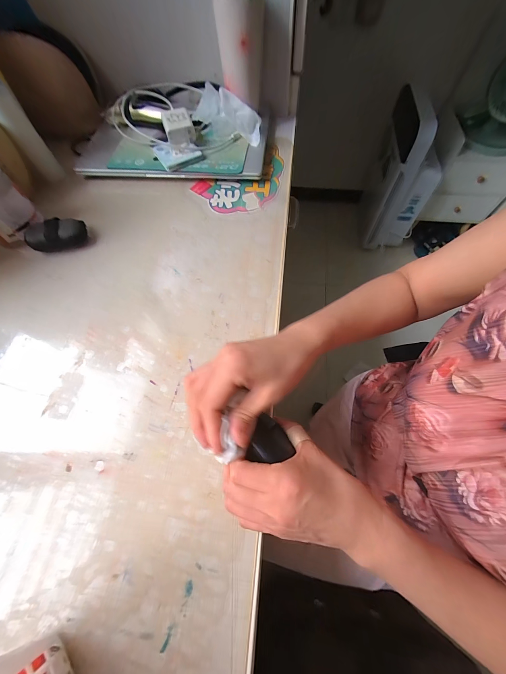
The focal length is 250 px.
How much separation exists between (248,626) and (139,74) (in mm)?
957

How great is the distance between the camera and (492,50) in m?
0.868

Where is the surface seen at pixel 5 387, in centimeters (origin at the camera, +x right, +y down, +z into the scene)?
(-30.5, 6.2, 31.1)

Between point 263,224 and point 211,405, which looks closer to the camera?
point 211,405

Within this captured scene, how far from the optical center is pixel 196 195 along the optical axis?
0.450 m

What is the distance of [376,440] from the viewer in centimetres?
36.9

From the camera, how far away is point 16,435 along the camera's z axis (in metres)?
0.286

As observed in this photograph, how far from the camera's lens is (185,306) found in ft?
1.183

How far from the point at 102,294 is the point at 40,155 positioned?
11.85 inches

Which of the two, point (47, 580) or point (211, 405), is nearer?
point (211, 405)

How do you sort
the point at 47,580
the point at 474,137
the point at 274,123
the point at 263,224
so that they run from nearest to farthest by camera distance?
the point at 47,580 → the point at 263,224 → the point at 274,123 → the point at 474,137

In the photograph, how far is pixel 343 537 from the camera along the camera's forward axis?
20.3cm

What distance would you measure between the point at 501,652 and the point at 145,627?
0.916 feet

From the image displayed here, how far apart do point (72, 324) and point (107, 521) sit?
243mm

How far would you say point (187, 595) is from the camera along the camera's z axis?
0.225 metres

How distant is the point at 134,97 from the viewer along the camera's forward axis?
466mm

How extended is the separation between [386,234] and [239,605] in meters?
1.355

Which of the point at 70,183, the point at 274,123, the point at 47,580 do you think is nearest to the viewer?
the point at 47,580

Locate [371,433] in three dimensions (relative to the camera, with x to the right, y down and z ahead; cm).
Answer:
(17.7, 14.5, 37.8)

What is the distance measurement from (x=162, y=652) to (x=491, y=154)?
1542 mm

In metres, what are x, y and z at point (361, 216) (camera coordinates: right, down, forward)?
(0.608, -0.676, 1.413)

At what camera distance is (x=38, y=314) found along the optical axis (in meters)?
0.354

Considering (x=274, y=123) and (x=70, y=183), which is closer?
(x=70, y=183)
